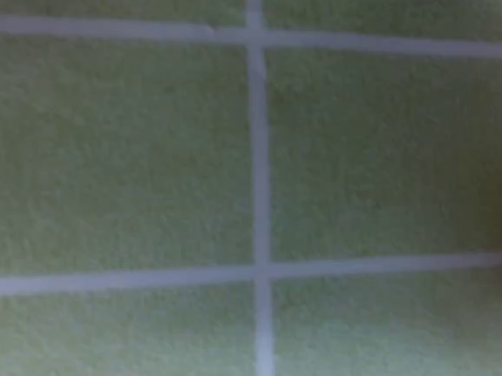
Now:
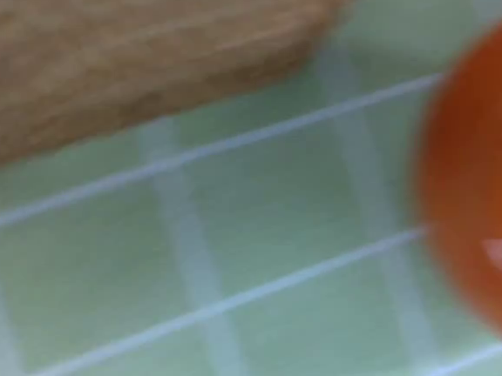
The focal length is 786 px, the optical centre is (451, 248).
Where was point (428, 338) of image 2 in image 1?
out of view
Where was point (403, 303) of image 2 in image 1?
out of view
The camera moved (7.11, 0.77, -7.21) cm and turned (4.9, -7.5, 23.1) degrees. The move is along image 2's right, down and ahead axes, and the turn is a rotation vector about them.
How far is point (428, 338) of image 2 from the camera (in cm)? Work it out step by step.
Same point in image 1: out of view, so can't triangulate
Estimated depth ≈ 22.3 cm
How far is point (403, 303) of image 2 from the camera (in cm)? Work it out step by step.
Same point in image 1: out of view, so can't triangulate
Estimated depth ≈ 22.3 cm
